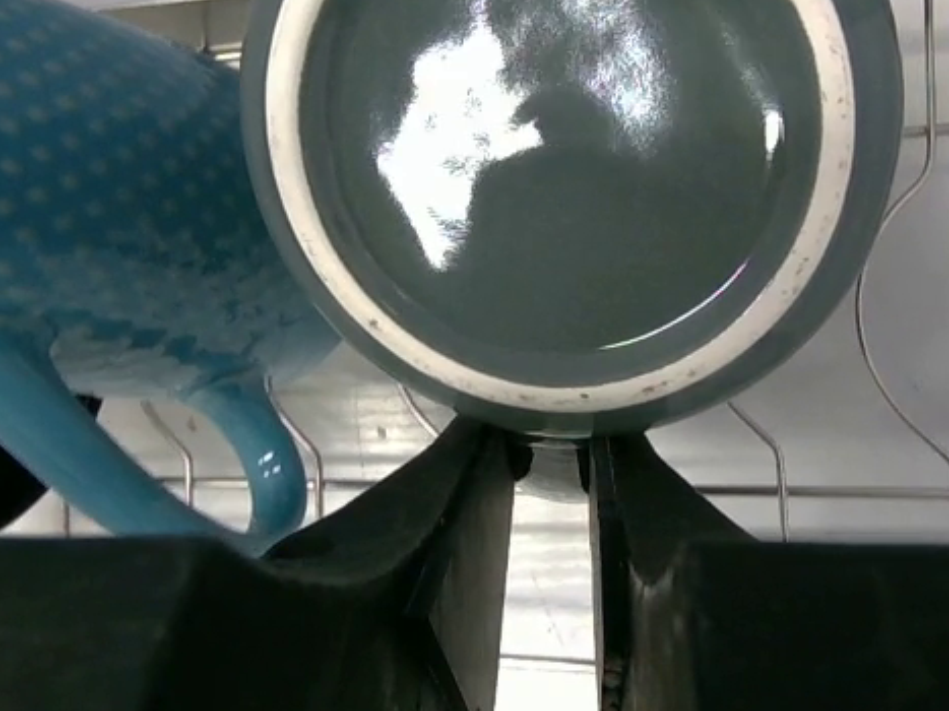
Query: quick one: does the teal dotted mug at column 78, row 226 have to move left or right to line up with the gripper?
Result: right
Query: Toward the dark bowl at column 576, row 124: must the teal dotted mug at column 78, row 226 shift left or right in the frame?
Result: right
